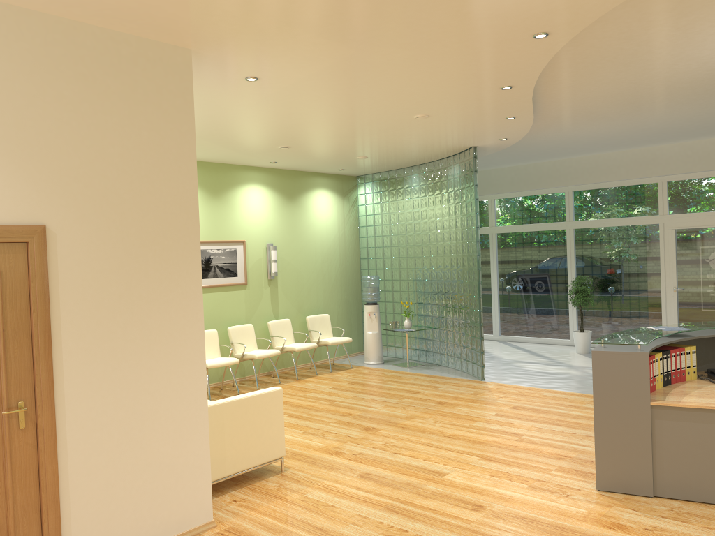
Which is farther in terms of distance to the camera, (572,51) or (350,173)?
(350,173)

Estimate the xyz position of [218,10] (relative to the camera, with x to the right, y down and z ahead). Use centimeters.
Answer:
(-82, -152, 366)

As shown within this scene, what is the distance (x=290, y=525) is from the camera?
4335 millimetres

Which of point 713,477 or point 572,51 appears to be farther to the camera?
point 572,51

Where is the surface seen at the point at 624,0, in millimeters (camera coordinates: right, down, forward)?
(1615, -1619, 3744)

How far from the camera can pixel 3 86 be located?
3418 mm

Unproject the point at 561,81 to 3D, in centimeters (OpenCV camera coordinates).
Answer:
(201, -184, 608)

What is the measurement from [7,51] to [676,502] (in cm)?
524

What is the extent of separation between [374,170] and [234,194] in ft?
8.69

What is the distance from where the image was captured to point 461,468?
5.34 meters

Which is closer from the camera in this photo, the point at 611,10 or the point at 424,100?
the point at 611,10

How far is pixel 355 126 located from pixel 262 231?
3.37 meters

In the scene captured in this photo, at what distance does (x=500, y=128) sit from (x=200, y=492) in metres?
5.41

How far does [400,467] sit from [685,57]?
14.4 ft

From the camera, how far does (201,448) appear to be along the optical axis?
431 centimetres

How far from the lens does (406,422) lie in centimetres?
686

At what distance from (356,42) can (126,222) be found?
6.48 feet

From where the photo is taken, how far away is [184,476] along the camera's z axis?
4209 millimetres

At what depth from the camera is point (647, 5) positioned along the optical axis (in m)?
4.24

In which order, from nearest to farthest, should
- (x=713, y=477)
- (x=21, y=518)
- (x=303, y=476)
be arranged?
(x=21, y=518), (x=713, y=477), (x=303, y=476)

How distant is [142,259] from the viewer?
4.01m

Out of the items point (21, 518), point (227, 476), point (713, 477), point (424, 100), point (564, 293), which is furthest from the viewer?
point (564, 293)

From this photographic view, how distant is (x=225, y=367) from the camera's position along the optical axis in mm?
8878
